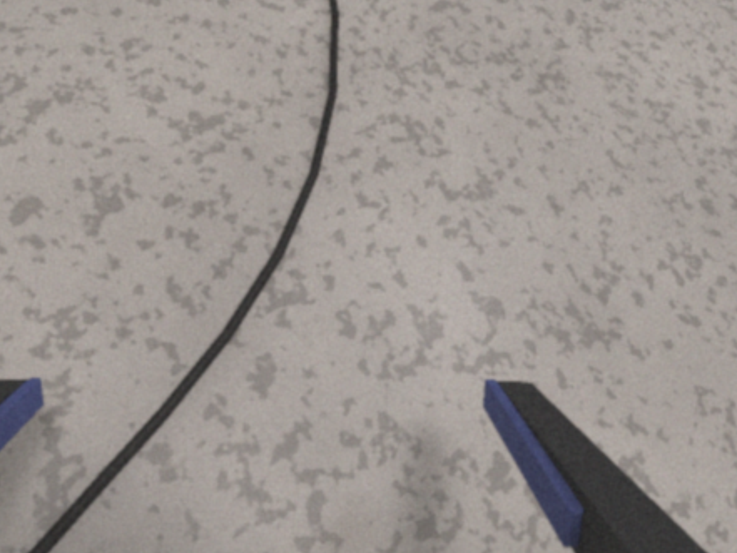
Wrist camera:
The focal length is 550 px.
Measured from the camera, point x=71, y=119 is 15.1 centimetres away.
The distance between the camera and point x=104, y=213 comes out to 14.1 centimetres.
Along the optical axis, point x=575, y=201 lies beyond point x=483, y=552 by 6.1 centimetres.
